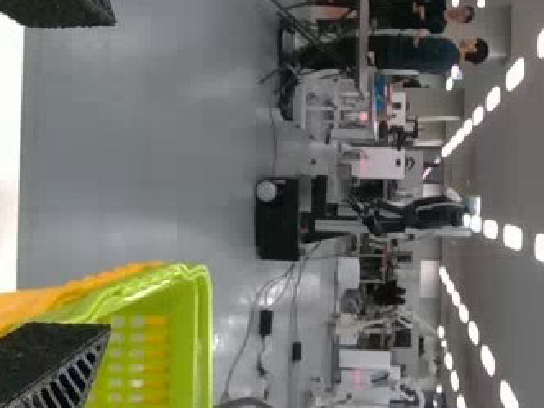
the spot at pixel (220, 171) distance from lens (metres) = 3.8
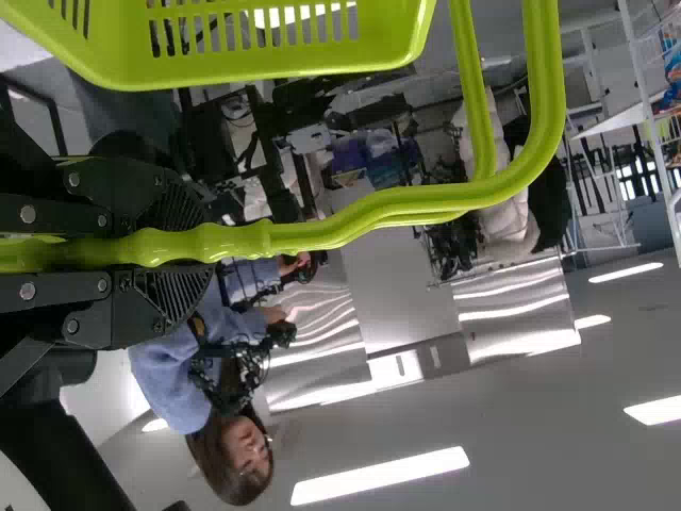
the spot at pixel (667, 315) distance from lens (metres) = 4.7
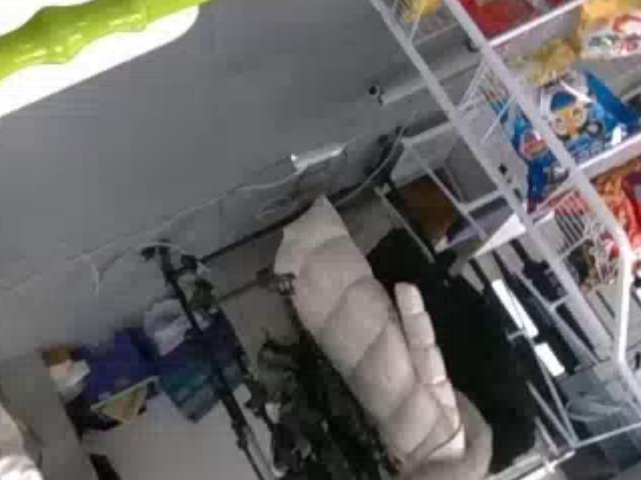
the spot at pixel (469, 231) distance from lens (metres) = 3.9
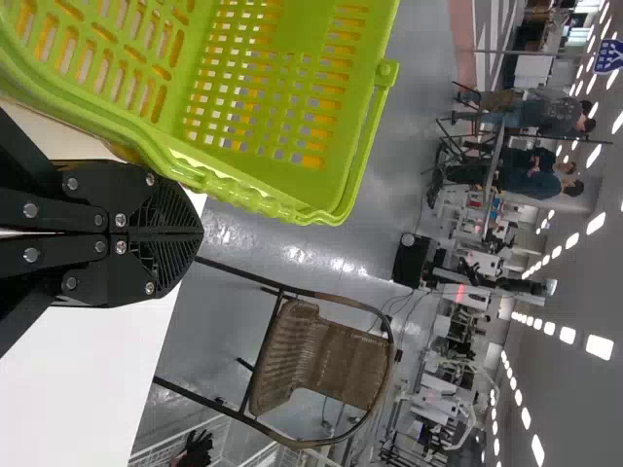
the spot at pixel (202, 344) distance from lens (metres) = 1.7
